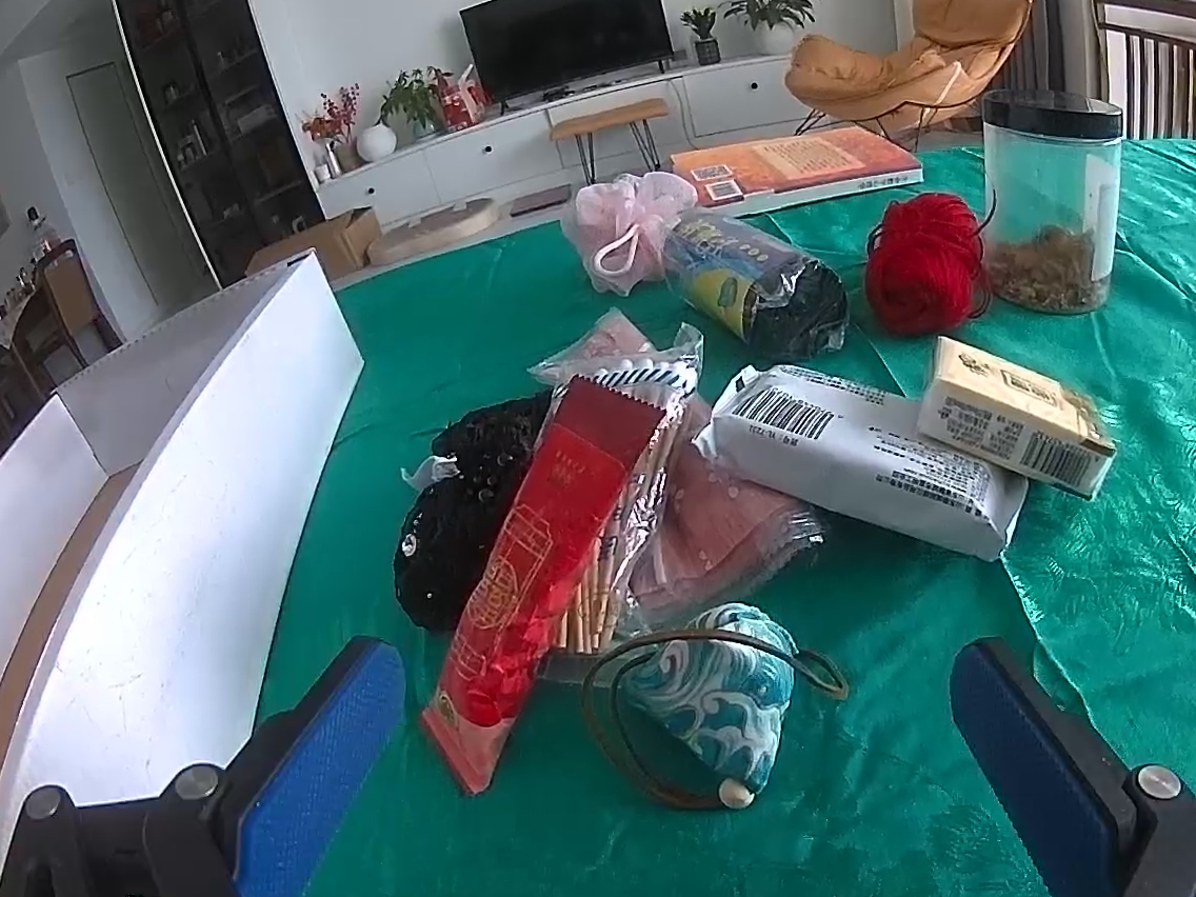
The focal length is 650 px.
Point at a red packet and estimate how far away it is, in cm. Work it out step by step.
Pixel: (597, 432)
Edge pixels: (487, 564), (569, 603)
Size in the image = sqrt((569 - 487)**2 + (603 - 564)**2) = 91 px
True size ~ 2.7 cm
Distance = focal length * true size / size in the image = 650 * 2.7 / 91 = 19.3 cm
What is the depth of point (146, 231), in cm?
295.5
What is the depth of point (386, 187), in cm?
259.4
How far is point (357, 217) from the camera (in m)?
2.513
